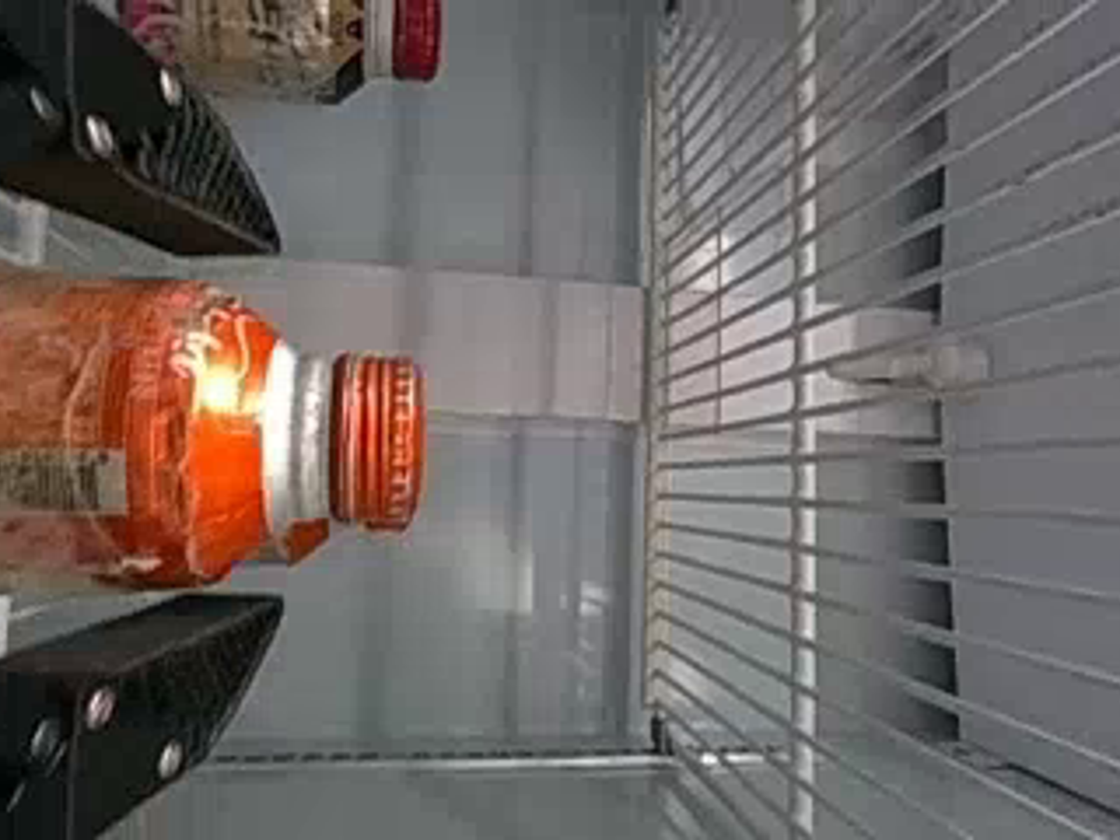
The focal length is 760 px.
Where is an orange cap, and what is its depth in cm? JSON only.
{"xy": [379, 432], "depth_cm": 16.0}
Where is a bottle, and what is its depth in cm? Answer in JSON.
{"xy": [134, 446], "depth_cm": 13.2}
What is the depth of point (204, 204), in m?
0.151
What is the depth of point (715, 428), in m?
0.364
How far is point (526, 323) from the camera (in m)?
0.452
